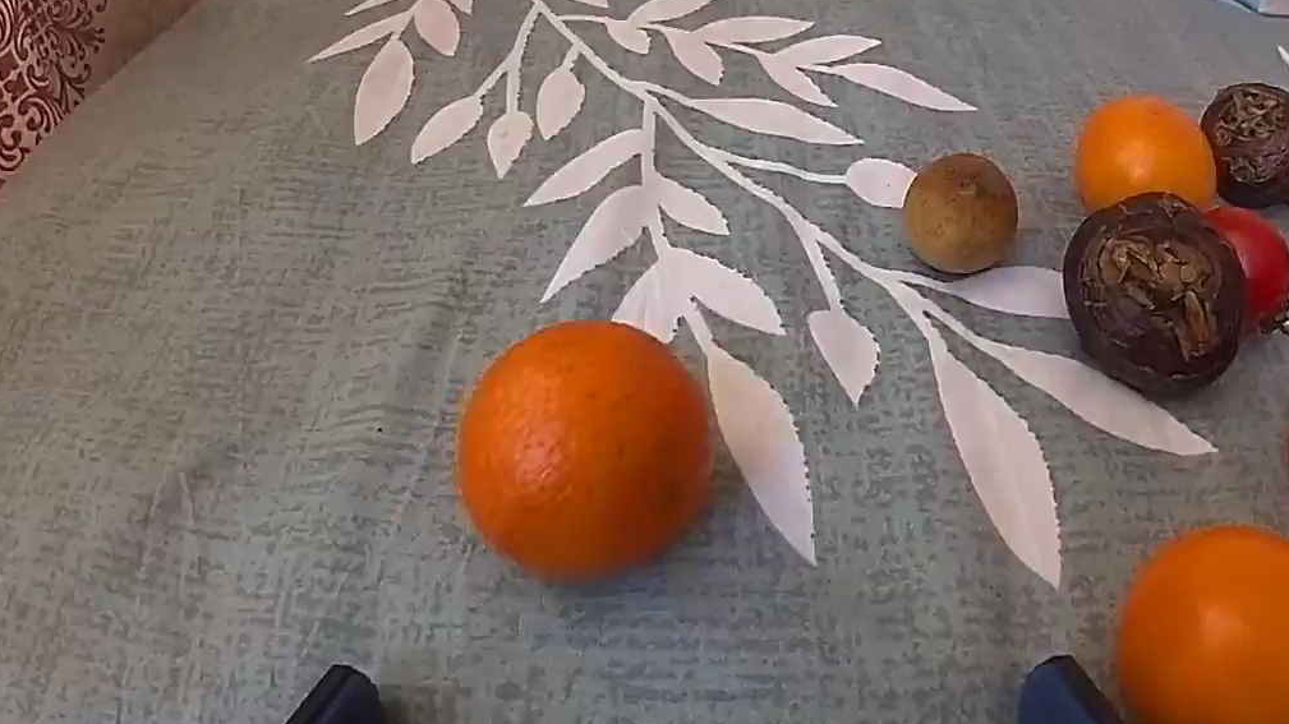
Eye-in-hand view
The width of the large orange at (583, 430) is 0.037 meters.
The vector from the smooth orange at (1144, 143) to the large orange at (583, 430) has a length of 0.147 meters.
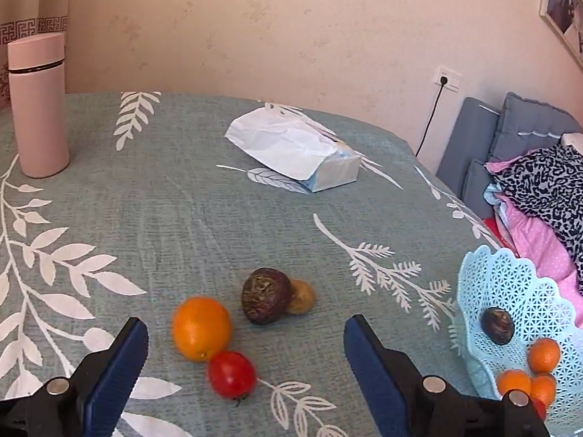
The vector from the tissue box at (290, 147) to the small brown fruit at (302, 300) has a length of 0.199 meters.
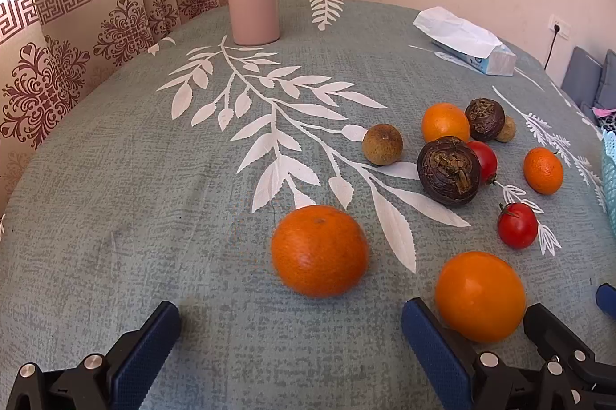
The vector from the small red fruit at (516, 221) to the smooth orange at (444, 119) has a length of 0.082 meters.
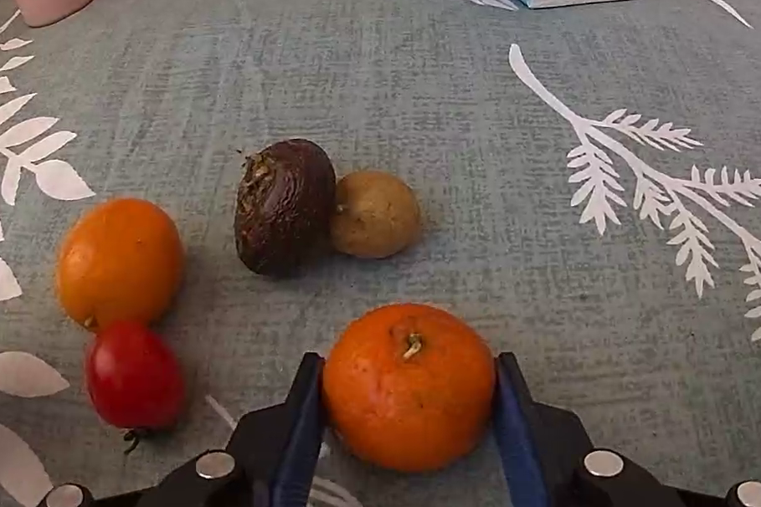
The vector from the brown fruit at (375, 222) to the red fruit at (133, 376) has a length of 0.077 meters.
